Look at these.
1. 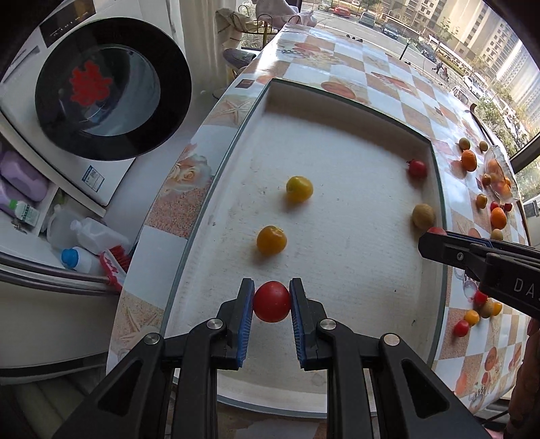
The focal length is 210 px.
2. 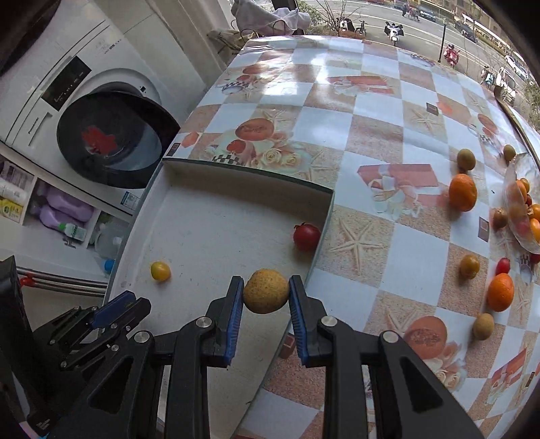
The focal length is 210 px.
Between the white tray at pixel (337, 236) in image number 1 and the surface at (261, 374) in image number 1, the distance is 13 cm.
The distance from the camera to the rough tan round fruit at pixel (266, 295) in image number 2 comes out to 10 cm.
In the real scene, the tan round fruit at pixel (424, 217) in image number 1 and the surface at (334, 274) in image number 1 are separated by 11 cm, point to point.
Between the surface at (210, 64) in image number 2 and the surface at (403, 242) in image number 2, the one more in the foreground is the surface at (403, 242) in image number 2.
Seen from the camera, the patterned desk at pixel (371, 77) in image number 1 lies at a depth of 27 cm.
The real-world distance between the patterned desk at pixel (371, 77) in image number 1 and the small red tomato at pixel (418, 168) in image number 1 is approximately 22 cm.
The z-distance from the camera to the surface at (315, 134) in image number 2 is 21 cm.
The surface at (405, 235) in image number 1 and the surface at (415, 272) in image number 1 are 4 cm apart.
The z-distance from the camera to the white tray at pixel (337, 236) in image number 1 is 17 cm.
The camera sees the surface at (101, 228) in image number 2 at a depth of 74 cm.
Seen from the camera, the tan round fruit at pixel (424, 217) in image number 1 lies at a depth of 16 cm.
